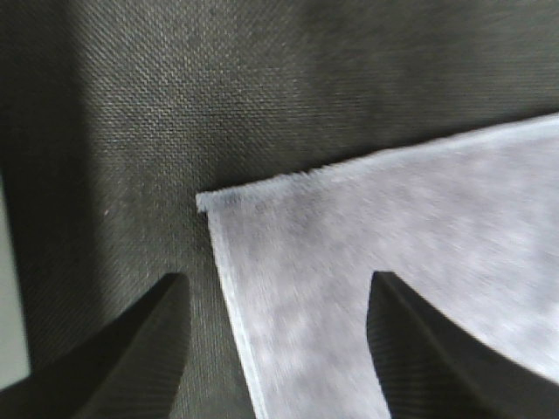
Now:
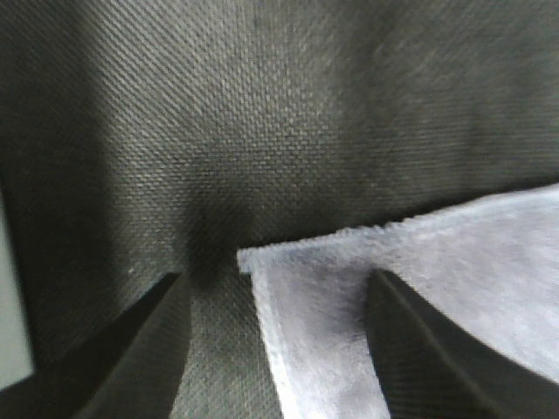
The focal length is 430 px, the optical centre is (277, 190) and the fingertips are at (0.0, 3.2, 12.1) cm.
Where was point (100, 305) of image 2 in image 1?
[79, 242]
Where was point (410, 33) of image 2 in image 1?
[328, 26]
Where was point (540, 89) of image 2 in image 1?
[420, 72]
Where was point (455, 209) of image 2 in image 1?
[360, 159]
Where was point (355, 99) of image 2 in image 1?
[288, 75]
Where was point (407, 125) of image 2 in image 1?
[326, 96]
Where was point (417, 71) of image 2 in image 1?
[333, 55]
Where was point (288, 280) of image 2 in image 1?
[236, 216]
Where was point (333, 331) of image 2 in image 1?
[270, 255]
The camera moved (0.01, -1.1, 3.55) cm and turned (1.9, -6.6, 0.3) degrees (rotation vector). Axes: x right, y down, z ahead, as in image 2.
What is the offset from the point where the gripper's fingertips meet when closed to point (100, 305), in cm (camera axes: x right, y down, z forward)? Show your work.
Match in image 1: (79, 242)
Lens distortion: small
Corrected for the turn = (79, 242) rotated by (-1.9, 6.6, -0.3) degrees = (136, 255)
Shift in y = 255 - 305 = -50 px
Pixels from centre = 255 - 190 = 65 px
Depth = (focal length × move down - pixels from centre × move ahead) / shift = (430 × (-1.1) - 65 × 3.55) / (-50) = (-473 - 230.75) / (-50) = -703.75 / (-50) = 14.1 cm
Right of the camera = (x - centre x) × depth / focal length = (100 - 277) × 14.1 / 430 = -5.8 cm
Down from the camera = (y - centre y) × depth / focal length = (305 - 190) × 14.1 / 430 = 3.8 cm
From the fingertips = (right, down, depth) - fingertips = (-5.8, 3.8, 14.1) - (0.0, 3.2, 12.1) = (-5.8, 0.6, 2.0) cm
Between the fingers? no
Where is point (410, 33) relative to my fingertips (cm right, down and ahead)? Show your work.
Match in image 1: (328, 26)
Lens distortion: small
Corrected for the turn = (328, 26) rotated by (-1.9, 6.6, -0.3) degrees = (377, 39)
Shift in x = 377 - 410 = -33 px
Pixels from centre = 377 - 277 = 100 px
Depth = (focal length × move right - pixels from centre × move ahead) / shift = (430 × 0.01 - 100 × 3.55) / (-33) = (4.3 - 355) / (-33) = -350.7 / (-33) = 10.6 cm
Right of the camera = (x - centre x) × depth / focal length = (410 - 277) × 10.6 / 430 = 3.3 cm
Down from the camera = (y - centre y) × depth / focal length = (33 - 190) × 10.6 / 430 = -3.9 cm
From the fingertips = (right, down, depth) - fingertips = (3.3, -3.9, 10.6) - (0.0, 3.2, 12.1) = (3.3, -7.1, -1.5) cm
Between the fingers? no
